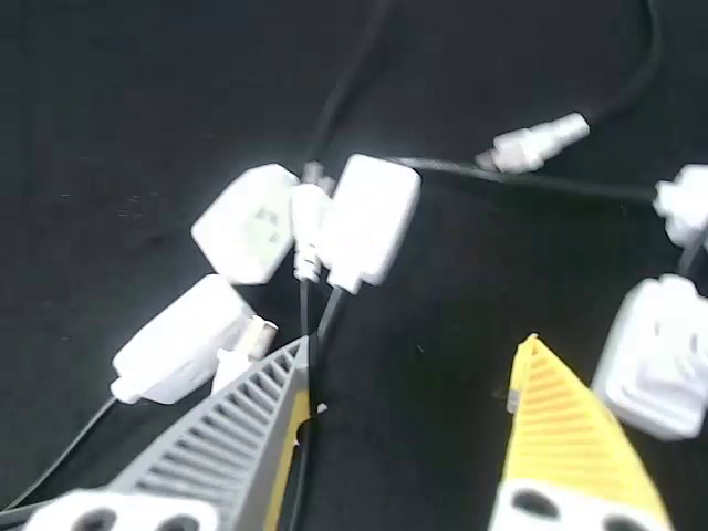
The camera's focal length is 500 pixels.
**Question:** how far the point at (x=128, y=37) from the point at (x=496, y=54)
Answer in cm. Tell me briefly.
**Answer:** Just about 20.4cm.

**Question:** How far does the camera sit from the point at (x=169, y=247) (cm)? Tell me briefly.
**Answer:** Its depth is about 22.8cm.

**Question:** How far is the point at (x=600, y=364) to the point at (x=512, y=24) (cm)? Tell me briefly.
**Answer:** 18.1cm or so.

**Question:** Of the two, the point at (x=128, y=37) and the point at (x=436, y=429), which is closest to the camera? Tell me briefly.
**Answer:** The point at (x=436, y=429) sits closer.

**Question:** How far back from the lens is the point at (x=51, y=189) (cm)? Tell me briefly.
**Answer:** I'd say 24.7cm.

**Question:** Assess if the point at (x=512, y=24) is at a larger distance from the camera than the point at (x=600, y=364). True or false?
**Answer:** True

**Question:** From this vantage point, how far off is the point at (x=496, y=54) (cm)? Tell me briefly.
**Answer:** It's about 26.0cm away.

